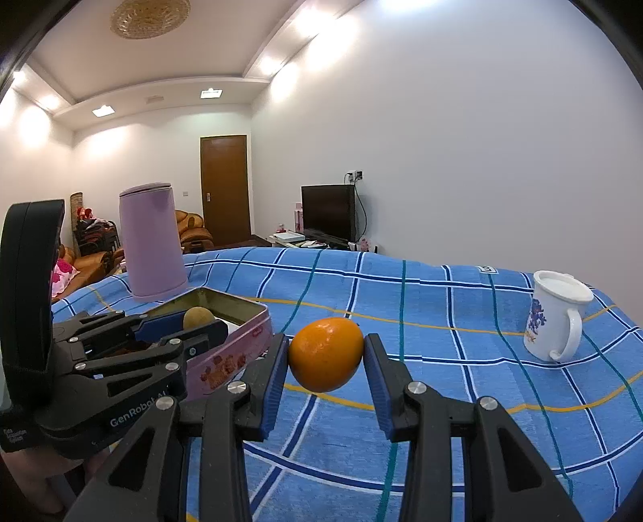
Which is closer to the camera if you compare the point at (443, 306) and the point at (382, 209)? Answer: point at (443, 306)
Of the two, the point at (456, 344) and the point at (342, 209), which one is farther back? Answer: point at (342, 209)
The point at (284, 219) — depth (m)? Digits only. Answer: 3.16
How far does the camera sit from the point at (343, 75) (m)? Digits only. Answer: 1.64
